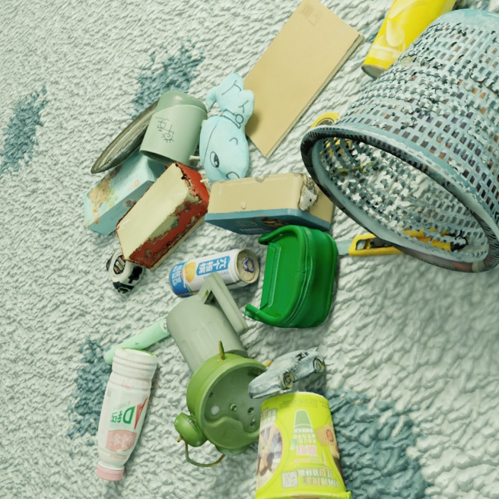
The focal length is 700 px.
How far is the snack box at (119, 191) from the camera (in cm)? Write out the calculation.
Edges: (147, 156), (87, 228)
True size ≈ 16.2 cm
Size in pixels = √((147 - 87)² + (228 - 156)²) = 94 px
Depth = focal length · true size / size in pixels = 700 · 16.2 / 94 = 120.6 cm
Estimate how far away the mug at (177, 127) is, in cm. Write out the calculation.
Edges: (189, 94), (163, 162)
True size ≈ 11.6 cm
Size in pixels = √((189 - 163)² + (162 - 94)²) = 73 px
Depth = focal length · true size / size in pixels = 700 · 11.6 / 73 = 111.2 cm
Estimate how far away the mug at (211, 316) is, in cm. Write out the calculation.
Edges: (204, 280), (246, 354)
True size ≈ 11.5 cm
Size in pixels = √((246 - 204)² + (354 - 280)²) = 85 px
Depth = focal length · true size / size in pixels = 700 · 11.5 / 85 = 94.7 cm
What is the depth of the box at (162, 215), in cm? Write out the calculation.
Edges: (201, 176), (125, 259)
True size ≈ 17.7 cm
Size in pixels = √((201 - 125)² + (259 - 176)²) = 113 px
Depth = focal length · true size / size in pixels = 700 · 17.7 / 113 = 109.6 cm
